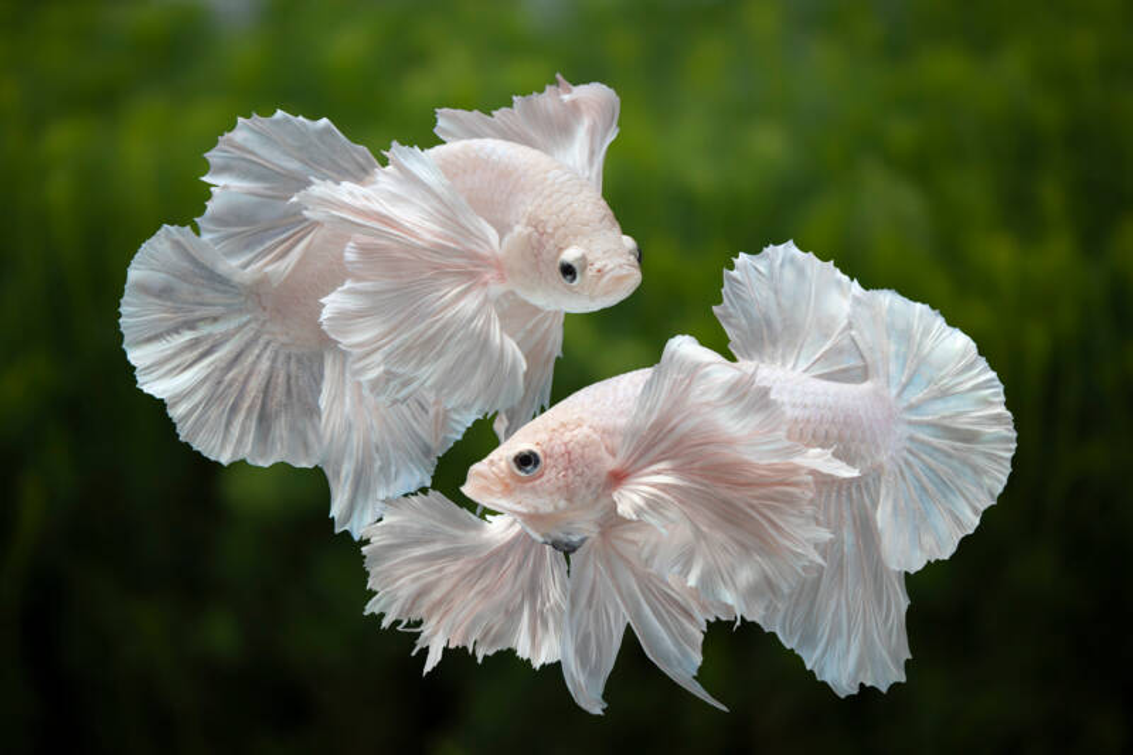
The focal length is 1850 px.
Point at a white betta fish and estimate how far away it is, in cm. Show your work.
Pixel: (721, 493)
Endpoints: (376, 612), (999, 391)
Size in pixels = √((999 - 376)² + (612 - 391)²) = 661 px
Physical size ≈ 6.2 cm
Distance from the camera = focal length × physical size / size in pixels = 1850 × 6.2 / 661 = 17.4 cm
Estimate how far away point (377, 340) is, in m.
0.16
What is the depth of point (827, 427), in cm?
17.0
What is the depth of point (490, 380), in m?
0.16
